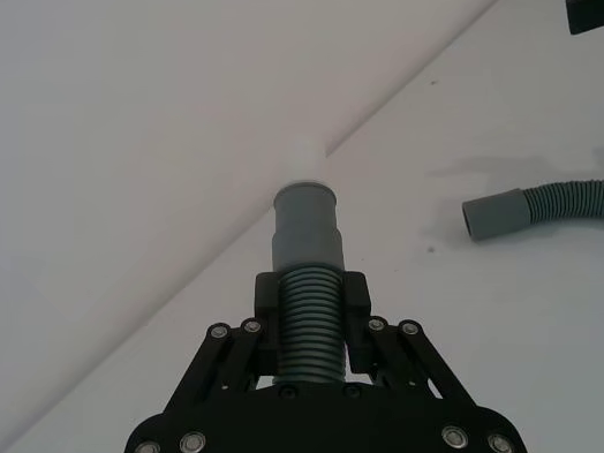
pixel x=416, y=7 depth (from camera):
56.2 centimetres
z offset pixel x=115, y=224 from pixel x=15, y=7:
8.0 centimetres
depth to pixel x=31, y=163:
28.8 centimetres
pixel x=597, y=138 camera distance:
39.3 centimetres
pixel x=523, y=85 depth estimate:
49.6 centimetres
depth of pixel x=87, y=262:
33.1 centimetres
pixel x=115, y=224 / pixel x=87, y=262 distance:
3.5 centimetres
